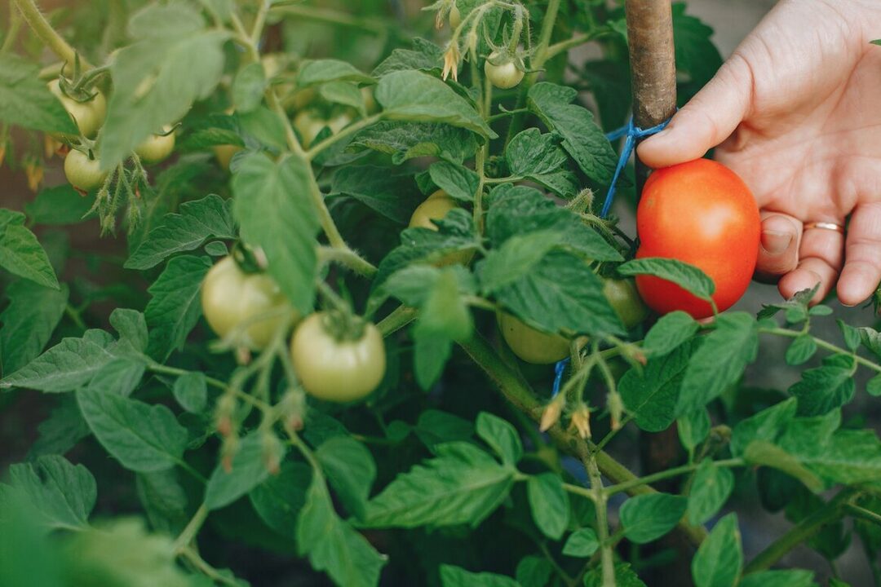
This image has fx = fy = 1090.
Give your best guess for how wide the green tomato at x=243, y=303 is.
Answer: Maybe 40 millimetres.
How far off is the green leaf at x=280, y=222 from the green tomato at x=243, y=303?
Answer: Around 45 millimetres.
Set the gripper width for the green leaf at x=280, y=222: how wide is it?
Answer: 32 millimetres, roughly.
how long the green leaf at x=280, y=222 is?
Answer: It measures roughly 71 millimetres.
